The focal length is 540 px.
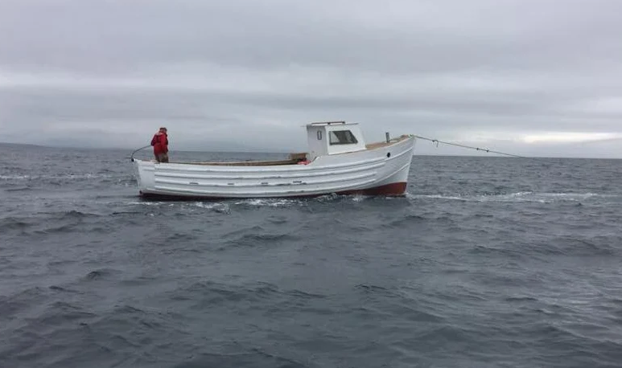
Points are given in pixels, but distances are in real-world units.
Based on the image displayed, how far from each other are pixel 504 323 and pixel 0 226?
47.5 feet

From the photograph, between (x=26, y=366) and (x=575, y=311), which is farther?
(x=575, y=311)

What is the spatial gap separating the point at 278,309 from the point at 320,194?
573 inches

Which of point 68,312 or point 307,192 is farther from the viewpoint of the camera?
point 307,192

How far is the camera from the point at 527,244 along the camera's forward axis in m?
13.9

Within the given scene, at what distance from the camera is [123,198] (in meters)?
24.1

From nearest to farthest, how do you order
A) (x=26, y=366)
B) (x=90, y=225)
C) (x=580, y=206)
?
(x=26, y=366), (x=90, y=225), (x=580, y=206)

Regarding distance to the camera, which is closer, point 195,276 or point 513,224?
point 195,276

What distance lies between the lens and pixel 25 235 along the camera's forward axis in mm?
15028

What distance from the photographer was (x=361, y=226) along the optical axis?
17.0 meters

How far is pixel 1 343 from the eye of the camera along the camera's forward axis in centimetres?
719

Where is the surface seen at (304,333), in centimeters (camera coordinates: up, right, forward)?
(-209, -9, 765)

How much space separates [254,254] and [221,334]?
5313mm

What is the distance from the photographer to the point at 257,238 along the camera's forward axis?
14788 millimetres

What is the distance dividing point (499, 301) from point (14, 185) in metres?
28.2

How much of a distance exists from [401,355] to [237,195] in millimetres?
16534

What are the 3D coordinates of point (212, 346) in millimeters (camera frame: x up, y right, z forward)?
(-2117, -1272, 7129)

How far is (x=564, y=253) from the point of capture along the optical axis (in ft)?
42.9

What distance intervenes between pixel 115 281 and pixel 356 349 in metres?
5.30

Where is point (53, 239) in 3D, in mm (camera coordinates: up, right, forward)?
(-1461, -6729, 14439)

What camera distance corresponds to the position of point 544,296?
932cm

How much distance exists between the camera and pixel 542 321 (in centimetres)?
802

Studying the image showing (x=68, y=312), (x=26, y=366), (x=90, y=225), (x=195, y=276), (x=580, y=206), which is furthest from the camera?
(x=580, y=206)
